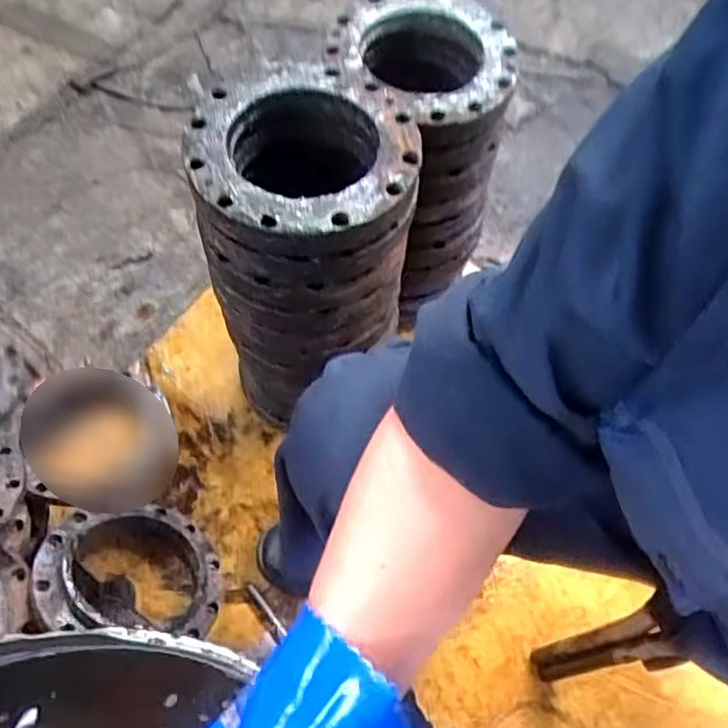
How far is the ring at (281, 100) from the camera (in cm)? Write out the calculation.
Opposite edges: (182, 148), (422, 148)
True size ≈ 20.7 cm
Apparent size = 422 − 182 = 240 px
Focal length ≈ 660 px
Distance = focal length × true size ÷ apparent size = 660 × 20.7 ÷ 240 = 56.9 cm
